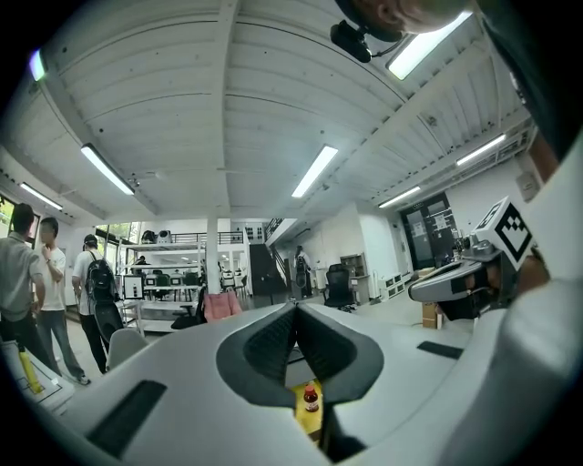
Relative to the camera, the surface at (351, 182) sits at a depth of 2886 mm.
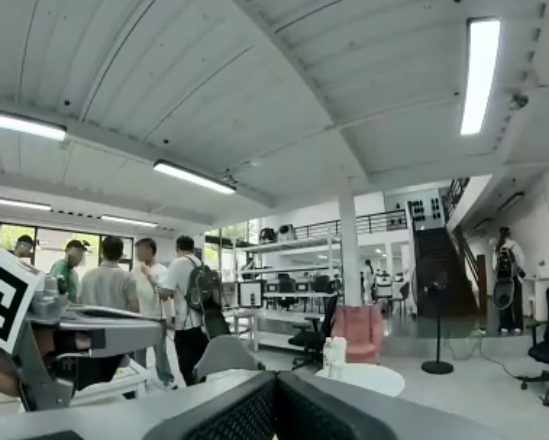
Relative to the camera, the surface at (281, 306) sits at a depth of 5025 mm.
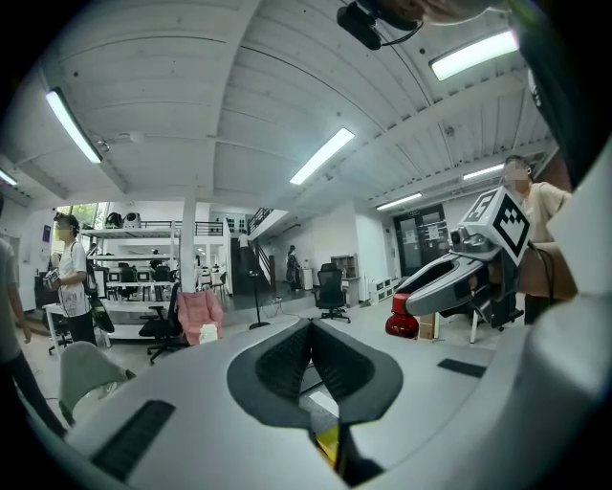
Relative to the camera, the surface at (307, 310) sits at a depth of 3396 mm.
